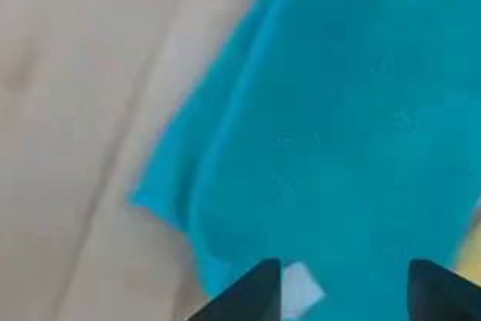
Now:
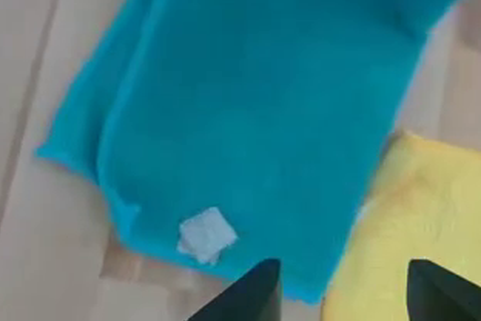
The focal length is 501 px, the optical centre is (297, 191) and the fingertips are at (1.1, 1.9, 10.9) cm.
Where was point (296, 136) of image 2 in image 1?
[389, 197]
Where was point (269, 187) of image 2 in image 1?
[357, 246]
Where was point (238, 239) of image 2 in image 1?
[324, 298]
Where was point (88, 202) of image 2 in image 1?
[175, 255]
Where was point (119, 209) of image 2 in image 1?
[204, 260]
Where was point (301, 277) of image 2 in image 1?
out of view
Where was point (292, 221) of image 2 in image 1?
[377, 285]
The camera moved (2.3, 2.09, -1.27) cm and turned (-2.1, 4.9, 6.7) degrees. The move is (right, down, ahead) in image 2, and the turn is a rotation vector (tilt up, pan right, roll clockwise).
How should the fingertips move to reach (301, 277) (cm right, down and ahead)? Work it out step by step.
Match in image 1: out of view, so can't triangulate
Estimated depth ≈ 26.1 cm
Right of the camera = (x - centre x) × depth / focal length = (301 - 297) × 26.1 / 501 = 0.2 cm
Down from the camera = (y - centre y) × depth / focal length = (277 - 191) × 26.1 / 501 = 4.5 cm
From the fingertips = (right, down, depth) - fingertips = (0.2, 4.5, 26.1) - (1.1, 1.9, 10.9) = (-0.9, 2.6, 15.2) cm
Between the fingers? no
